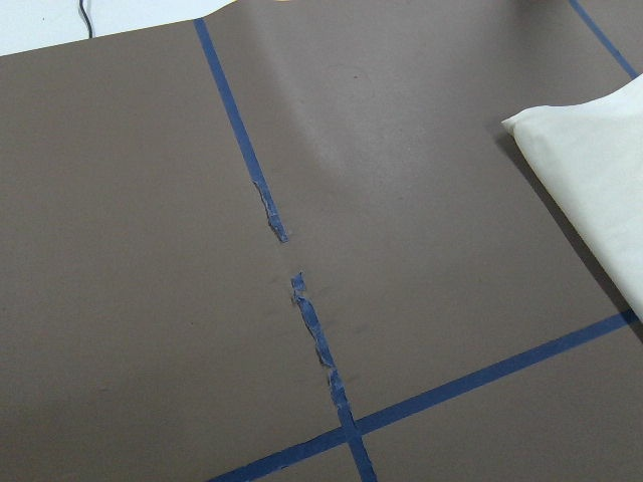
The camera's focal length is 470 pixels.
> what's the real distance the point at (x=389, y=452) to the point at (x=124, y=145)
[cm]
about 31.3 cm
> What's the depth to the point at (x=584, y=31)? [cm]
about 49.5 cm
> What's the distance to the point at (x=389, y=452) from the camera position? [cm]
about 30.3 cm
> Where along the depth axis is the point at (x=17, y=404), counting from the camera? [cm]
about 29.9 cm
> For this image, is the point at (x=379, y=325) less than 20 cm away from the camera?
no
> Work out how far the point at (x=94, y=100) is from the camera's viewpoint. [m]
about 0.406 m
